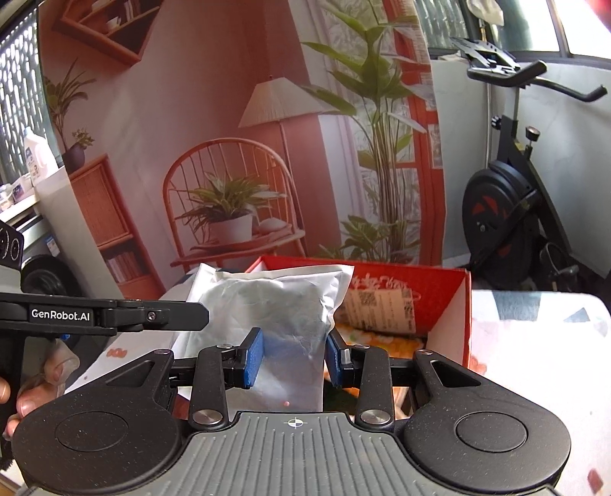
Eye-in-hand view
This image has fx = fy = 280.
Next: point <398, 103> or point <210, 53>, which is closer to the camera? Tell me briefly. Should be point <210, 53>.
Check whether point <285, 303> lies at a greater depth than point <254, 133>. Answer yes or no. No.
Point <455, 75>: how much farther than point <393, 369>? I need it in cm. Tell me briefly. Depth difference is 81.1 cm.
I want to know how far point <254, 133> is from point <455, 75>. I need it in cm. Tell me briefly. Roughly 97.5 cm.
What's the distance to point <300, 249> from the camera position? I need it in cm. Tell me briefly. 95.1 cm from the camera.
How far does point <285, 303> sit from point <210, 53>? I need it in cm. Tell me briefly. I'd say 81.1 cm.
